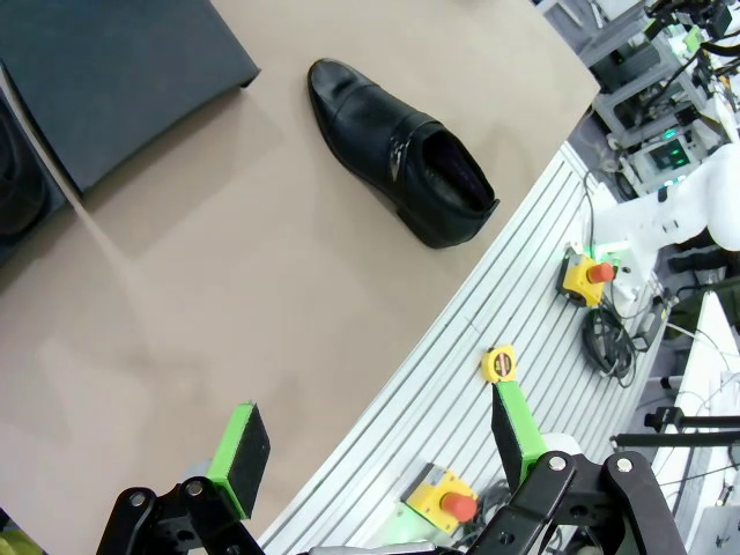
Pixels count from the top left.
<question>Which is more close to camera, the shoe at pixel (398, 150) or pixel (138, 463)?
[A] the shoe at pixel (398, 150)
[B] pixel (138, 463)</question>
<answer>B</answer>
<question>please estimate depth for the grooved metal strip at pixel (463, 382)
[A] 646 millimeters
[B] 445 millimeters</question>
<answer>A</answer>
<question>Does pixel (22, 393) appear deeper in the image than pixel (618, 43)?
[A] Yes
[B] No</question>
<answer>B</answer>
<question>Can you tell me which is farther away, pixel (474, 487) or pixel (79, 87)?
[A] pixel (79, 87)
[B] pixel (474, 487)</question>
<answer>B</answer>
